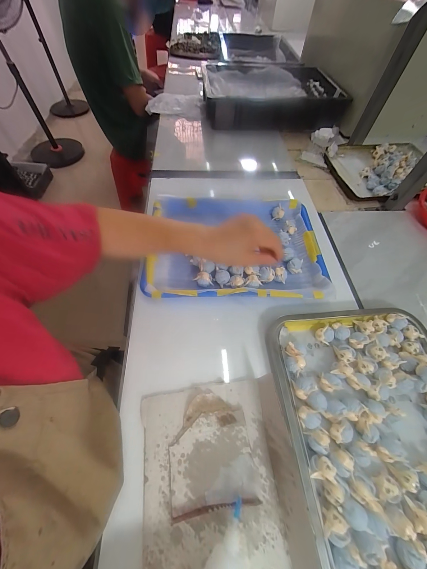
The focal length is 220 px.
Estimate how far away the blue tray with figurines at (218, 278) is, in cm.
44.5
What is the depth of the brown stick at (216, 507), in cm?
24.8
